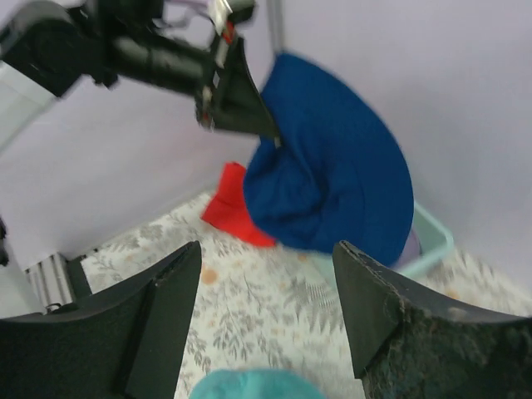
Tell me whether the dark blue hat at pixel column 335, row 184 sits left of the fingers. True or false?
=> false
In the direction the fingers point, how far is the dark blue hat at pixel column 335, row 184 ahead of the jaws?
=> 17.3cm in the pointing direction.
